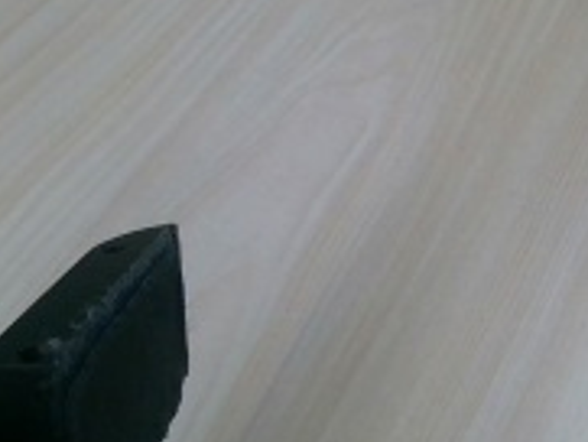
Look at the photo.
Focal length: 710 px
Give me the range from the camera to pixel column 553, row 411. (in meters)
0.222 m, roughly.
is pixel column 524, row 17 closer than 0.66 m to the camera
Yep.
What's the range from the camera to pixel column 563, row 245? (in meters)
It's 0.246 m away.
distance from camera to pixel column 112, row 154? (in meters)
The depth is 0.260 m.
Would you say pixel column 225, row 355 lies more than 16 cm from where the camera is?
Yep.
